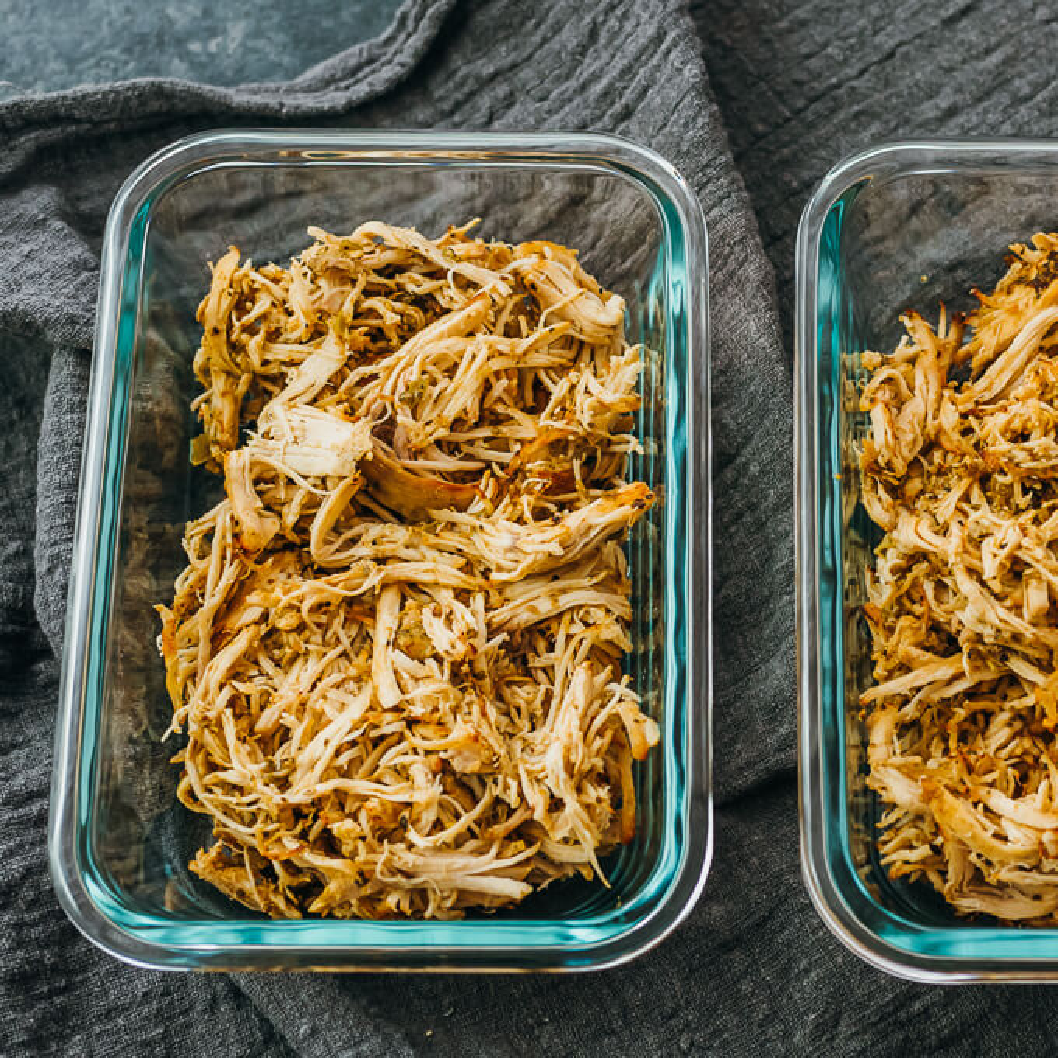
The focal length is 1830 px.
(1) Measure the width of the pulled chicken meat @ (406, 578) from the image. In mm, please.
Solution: 104 millimetres
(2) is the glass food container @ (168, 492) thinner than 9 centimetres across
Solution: no
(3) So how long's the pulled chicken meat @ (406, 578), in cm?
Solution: 16.1 centimetres
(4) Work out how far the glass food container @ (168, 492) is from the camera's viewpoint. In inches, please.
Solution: 18.2 inches
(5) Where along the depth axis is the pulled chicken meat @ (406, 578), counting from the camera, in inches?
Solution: 17.0 inches
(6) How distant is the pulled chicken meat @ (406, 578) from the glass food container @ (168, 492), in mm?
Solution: 72 millimetres
